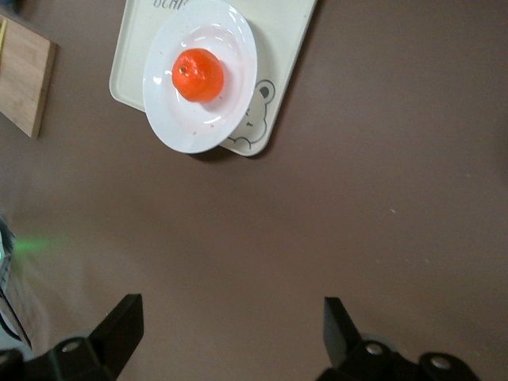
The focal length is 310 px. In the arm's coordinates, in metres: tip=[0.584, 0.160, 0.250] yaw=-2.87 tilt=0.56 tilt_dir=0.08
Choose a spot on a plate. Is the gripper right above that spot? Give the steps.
Plate: pixel (191, 127)
Where the gripper would land: (353, 234)
Offset right in the image ≈ -0.246 m
Offset up in the image ≈ 0.159 m
Image right, in the arm's axes = (cos(yaw), sin(yaw)) = (cos(-2.87), sin(-2.87)) = (-0.963, -0.268)
Image up, in the arm's axes = (-sin(yaw), cos(yaw)) = (0.268, -0.963)
Move = offset right * image right + offset up * image up = -0.246 * (-0.963, -0.268) + 0.159 * (0.268, -0.963) = (0.280, -0.087) m
Goal = tip + move = (0.584, 0.160) + (0.280, -0.087) = (0.864, 0.073) m
Length of the move = sqrt(0.280^2 + (-0.087)^2) = 0.293 m
Lined up (within 0.02 m)? 0.293 >= 0.02, so no
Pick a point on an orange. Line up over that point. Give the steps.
Orange: pixel (198, 75)
Where the gripper would land: (353, 234)
Offset right in the image ≈ -0.193 m
Offset up in the image ≈ 0.219 m
Image right, in the arm's axes = (cos(yaw), sin(yaw)) = (cos(-2.87), sin(-2.87)) = (-0.963, -0.268)
Image up, in the arm's axes = (-sin(yaw), cos(yaw)) = (0.268, -0.963)
Move = offset right * image right + offset up * image up = -0.193 * (-0.963, -0.268) + 0.219 * (0.268, -0.963) = (0.245, -0.159) m
Goal = tip + move = (0.584, 0.160) + (0.245, -0.159) = (0.829, 0.001) m
Length of the move = sqrt(0.245^2 + (-0.159)^2) = 0.292 m
Lined up before the move (within 0.02 m)? 0.292 >= 0.02, so no
